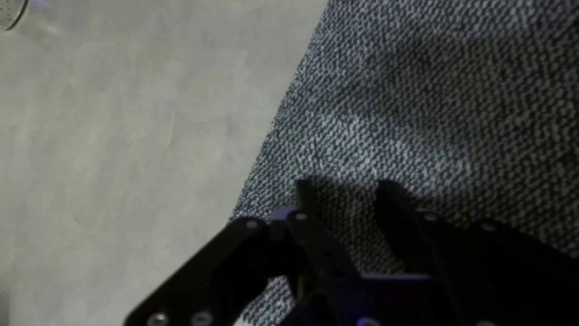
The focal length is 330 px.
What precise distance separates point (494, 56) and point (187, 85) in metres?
0.223

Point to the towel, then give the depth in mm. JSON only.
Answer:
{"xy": [434, 112], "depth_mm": 153}

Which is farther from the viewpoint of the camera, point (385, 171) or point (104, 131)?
point (104, 131)

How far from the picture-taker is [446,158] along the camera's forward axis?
14.6 centimetres

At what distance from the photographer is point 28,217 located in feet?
1.157

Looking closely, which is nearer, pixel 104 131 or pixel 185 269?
pixel 185 269

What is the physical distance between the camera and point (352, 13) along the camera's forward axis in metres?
0.176

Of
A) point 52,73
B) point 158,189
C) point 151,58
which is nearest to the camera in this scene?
point 158,189

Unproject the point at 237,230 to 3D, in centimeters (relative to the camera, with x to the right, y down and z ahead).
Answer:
(-1.9, 2.3, 11.6)

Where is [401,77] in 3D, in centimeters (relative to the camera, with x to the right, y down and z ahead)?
(5.4, -4.3, 16.2)

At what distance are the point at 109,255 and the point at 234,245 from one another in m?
0.230

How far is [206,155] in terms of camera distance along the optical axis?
0.255 meters

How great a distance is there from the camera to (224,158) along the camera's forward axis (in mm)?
247

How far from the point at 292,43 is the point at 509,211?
0.172 m

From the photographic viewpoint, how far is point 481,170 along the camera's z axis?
140 mm

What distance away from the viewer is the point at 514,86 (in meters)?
0.141

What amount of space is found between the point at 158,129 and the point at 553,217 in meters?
0.272

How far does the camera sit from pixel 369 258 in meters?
0.154
